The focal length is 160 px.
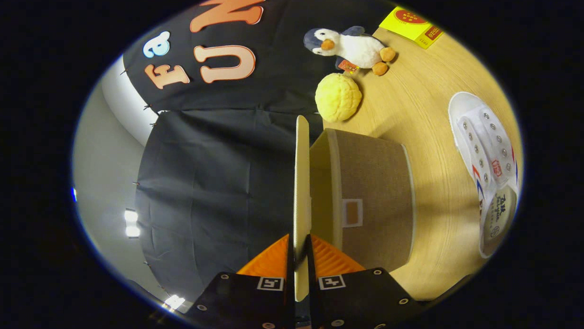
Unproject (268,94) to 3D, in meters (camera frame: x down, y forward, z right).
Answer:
(-0.500, 0.871, -0.149)

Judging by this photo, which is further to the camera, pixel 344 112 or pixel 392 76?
pixel 344 112

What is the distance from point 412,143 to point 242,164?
889mm

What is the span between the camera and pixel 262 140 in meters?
0.99

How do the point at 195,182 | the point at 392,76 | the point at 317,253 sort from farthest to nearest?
the point at 195,182 → the point at 392,76 → the point at 317,253

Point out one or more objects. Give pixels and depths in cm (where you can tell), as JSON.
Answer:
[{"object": "brown fabric storage box", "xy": [375, 203], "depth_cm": 17.3}, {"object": "white laced shoe", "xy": [486, 170]}]

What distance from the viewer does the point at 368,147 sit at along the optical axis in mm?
198

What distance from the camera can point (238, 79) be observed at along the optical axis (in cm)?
71.5

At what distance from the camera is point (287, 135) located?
1001 millimetres

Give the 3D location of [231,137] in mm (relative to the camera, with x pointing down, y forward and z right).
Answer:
(-209, 973, -405)

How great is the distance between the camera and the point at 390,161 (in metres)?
0.20

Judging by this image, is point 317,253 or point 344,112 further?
point 344,112

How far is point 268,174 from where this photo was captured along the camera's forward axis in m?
0.94

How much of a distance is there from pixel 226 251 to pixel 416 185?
1.03m

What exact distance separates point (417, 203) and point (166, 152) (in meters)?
1.38

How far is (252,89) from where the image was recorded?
0.82 m

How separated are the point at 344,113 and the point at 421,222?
35.9 centimetres

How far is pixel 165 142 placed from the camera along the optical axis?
0.92 meters
